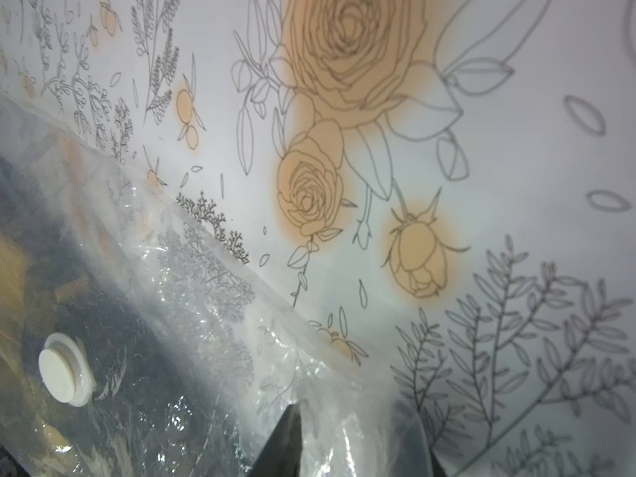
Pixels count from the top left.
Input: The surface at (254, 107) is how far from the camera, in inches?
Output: approximately 4.3 inches
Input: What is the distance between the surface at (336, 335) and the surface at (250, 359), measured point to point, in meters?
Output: approximately 0.052 meters
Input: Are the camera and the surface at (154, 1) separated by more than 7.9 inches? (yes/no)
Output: no
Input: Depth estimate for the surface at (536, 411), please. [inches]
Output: approximately 2.7 inches
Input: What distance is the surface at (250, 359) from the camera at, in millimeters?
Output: approximately 137 millimeters
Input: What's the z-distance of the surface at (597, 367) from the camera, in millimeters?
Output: approximately 59 millimeters
